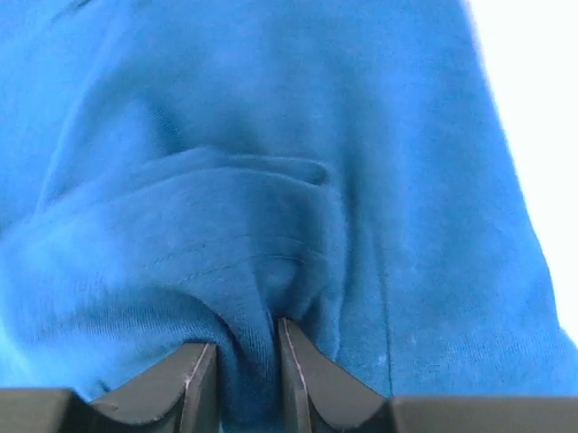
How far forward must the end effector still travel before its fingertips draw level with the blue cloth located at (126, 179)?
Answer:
The approach-axis offset between the TCP and the blue cloth located at (126, 179) is 1.6 inches.
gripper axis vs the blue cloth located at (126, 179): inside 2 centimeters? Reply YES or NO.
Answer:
NO
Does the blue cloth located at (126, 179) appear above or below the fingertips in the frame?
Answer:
In the frame, the blue cloth located at (126, 179) is above the fingertips.
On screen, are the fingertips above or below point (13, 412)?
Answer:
In the camera image, the fingertips are above point (13, 412).
